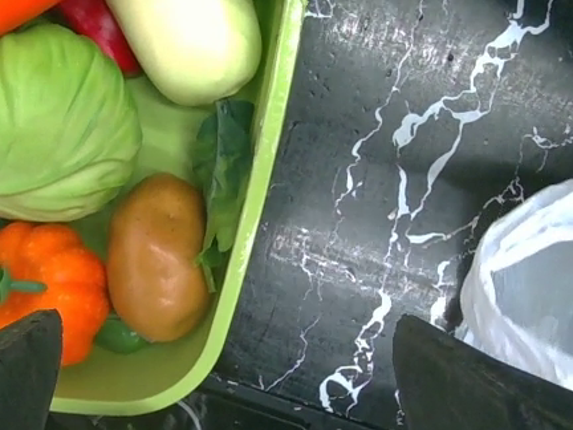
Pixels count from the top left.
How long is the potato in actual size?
8.6 centimetres
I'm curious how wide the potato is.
4.8 centimetres
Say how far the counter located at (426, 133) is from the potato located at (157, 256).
16.9 centimetres
